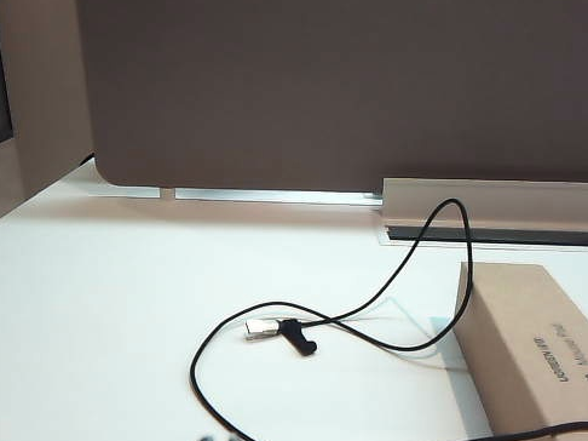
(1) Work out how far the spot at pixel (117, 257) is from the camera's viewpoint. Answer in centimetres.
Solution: I'd estimate 63.1 centimetres.
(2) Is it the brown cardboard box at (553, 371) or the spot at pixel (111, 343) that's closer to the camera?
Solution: The brown cardboard box at (553, 371), it seems.
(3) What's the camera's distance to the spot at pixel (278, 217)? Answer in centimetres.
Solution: The depth is 77.4 centimetres.
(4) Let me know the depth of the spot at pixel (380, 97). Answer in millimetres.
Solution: Estimated at 755 millimetres.
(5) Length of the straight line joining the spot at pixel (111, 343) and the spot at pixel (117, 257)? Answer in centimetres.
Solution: That's roughly 18.9 centimetres.
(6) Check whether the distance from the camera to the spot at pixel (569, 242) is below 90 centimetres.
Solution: Yes.
